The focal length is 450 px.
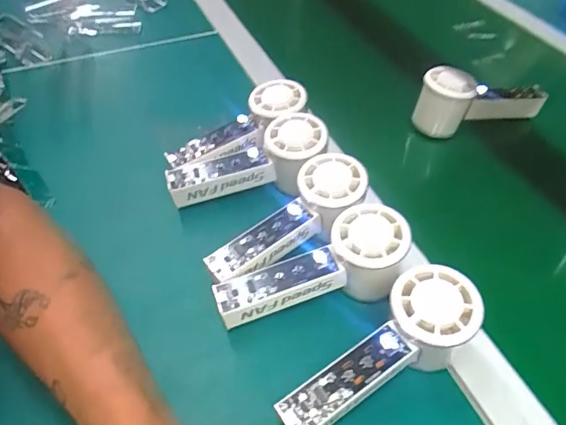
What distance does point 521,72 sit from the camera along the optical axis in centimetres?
75.1

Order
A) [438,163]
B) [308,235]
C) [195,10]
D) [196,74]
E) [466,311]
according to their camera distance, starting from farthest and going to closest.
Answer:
[196,74] > [195,10] > [438,163] > [308,235] > [466,311]

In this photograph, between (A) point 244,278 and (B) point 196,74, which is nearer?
(A) point 244,278

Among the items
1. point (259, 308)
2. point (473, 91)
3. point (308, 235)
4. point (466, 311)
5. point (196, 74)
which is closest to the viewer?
point (466, 311)

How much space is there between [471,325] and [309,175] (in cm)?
16.6

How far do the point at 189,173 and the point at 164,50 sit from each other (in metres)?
0.38

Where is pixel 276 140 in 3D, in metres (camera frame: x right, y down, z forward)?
(-0.006, -0.065, 0.408)

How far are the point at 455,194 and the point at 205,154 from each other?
1.102 feet

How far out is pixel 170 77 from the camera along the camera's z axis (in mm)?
755

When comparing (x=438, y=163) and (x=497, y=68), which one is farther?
(x=497, y=68)

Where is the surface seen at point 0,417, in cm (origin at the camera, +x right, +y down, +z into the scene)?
(-18.4, 13.3, 29.5)

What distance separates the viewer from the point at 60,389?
0.27 m

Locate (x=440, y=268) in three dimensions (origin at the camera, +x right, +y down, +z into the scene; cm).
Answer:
(10.9, 3.9, 31.4)

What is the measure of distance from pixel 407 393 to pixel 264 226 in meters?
0.16

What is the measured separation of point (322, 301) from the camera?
14.17 inches

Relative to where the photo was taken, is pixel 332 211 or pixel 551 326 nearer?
pixel 332 211

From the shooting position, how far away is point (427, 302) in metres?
0.30

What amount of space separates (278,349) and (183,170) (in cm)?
18.1

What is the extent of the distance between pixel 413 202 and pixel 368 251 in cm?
29.6

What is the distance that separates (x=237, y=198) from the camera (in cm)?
43.2

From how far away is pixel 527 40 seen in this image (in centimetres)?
70.1

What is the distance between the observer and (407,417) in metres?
0.31

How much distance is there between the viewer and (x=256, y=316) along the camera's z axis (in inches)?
13.38
